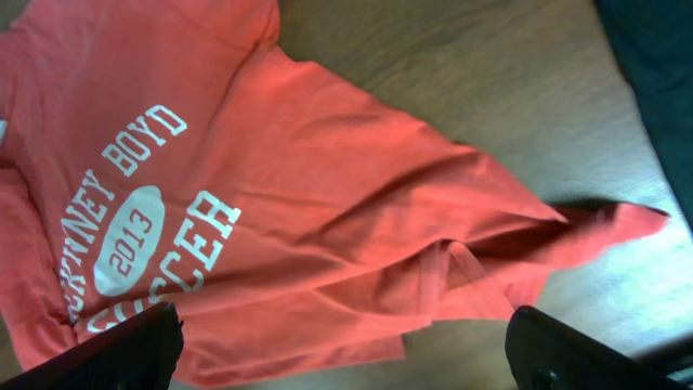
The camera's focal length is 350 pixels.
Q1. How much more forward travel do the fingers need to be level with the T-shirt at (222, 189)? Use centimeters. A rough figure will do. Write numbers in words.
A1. twenty-five centimetres

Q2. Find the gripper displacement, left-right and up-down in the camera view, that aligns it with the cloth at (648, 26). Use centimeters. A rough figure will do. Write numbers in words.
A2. right by twenty-three centimetres, then up by eight centimetres

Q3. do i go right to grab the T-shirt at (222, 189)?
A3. no

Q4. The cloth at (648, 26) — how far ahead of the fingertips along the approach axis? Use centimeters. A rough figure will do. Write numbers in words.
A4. twenty-two centimetres

